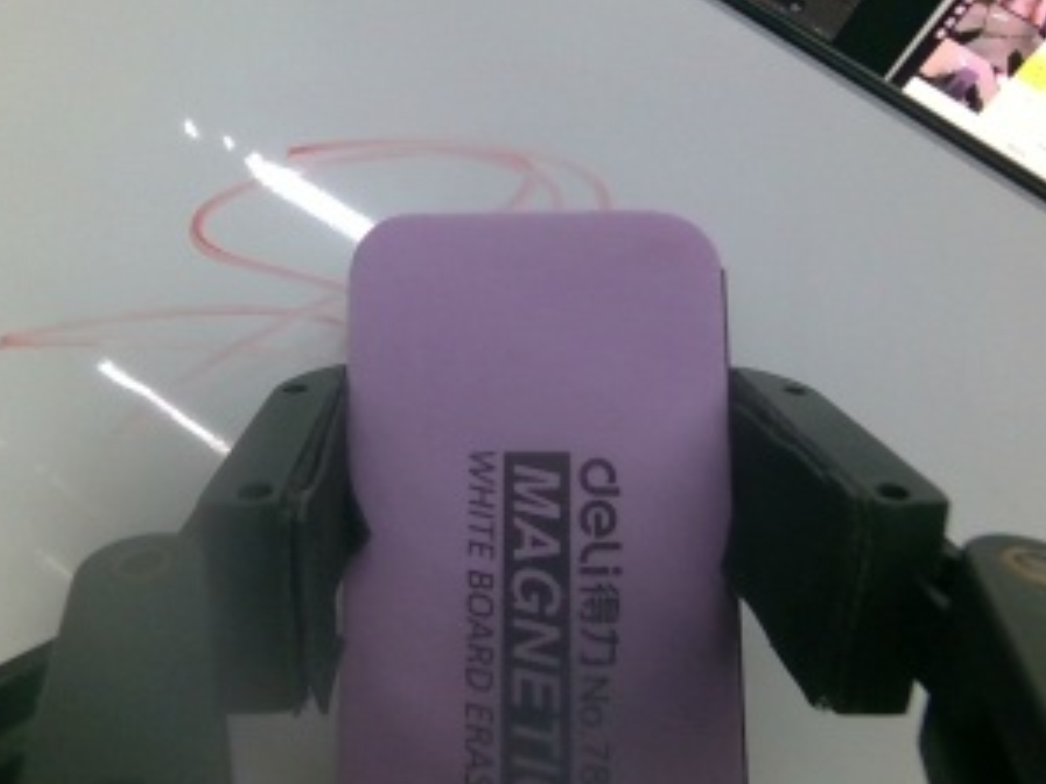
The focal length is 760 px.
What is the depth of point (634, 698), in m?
0.086
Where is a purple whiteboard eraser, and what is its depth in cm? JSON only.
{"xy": [543, 659], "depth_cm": 8.7}
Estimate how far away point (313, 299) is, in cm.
12.7
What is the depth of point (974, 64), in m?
1.235
